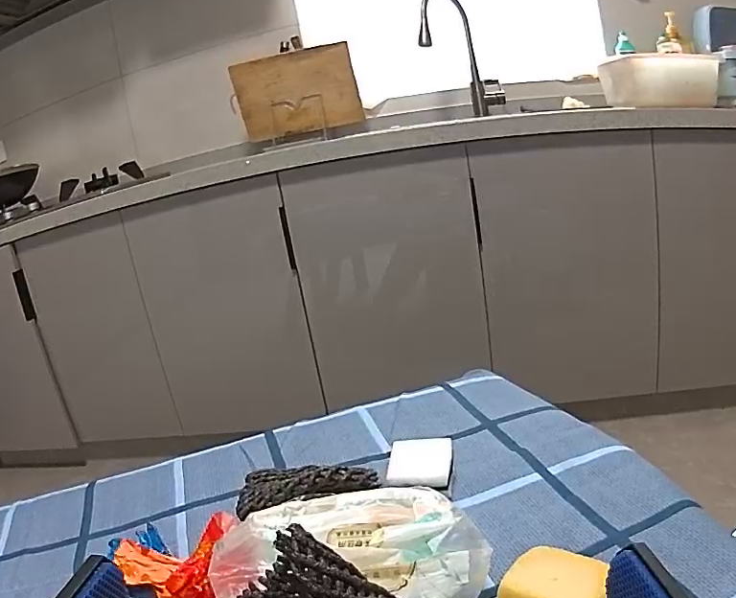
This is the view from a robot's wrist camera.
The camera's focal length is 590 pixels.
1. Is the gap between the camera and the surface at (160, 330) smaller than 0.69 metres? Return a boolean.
False
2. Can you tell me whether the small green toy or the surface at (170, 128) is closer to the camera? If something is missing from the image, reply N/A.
N/A
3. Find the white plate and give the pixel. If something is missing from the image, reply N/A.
N/A
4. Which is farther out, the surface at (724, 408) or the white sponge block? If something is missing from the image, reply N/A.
surface at (724, 408)
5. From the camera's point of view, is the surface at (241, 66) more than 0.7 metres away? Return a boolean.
True
